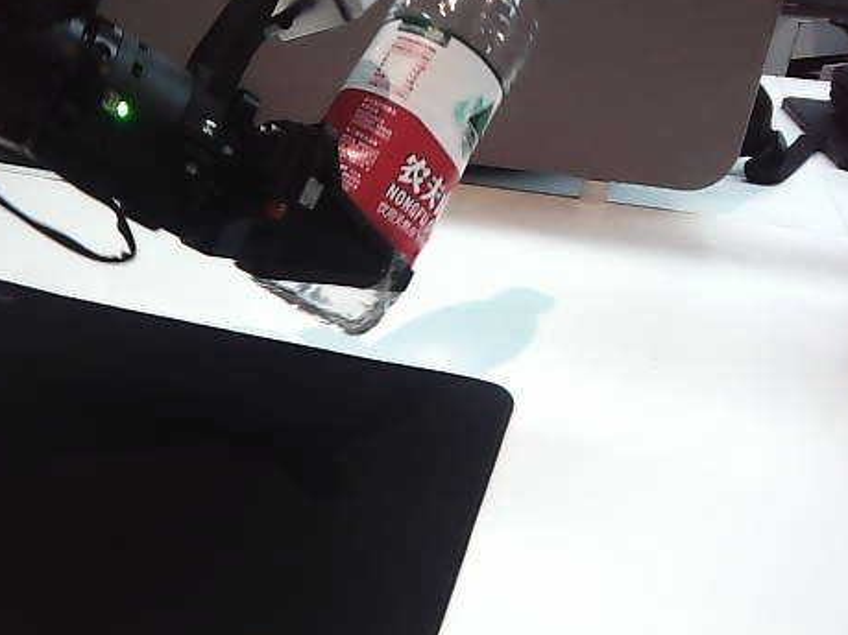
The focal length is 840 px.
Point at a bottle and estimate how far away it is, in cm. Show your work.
Location: (411, 111)
Opposite edges: (345, 84), (470, 152)
Apparent size = √((470 − 345)² + (152 − 84)²) = 142 px
True size ≈ 6.2 cm
Depth = focal length × true size / apparent size = 840 × 6.2 / 142 = 36.7 cm
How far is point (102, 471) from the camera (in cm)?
36.9
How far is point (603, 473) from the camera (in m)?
0.39
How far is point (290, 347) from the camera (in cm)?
47.7
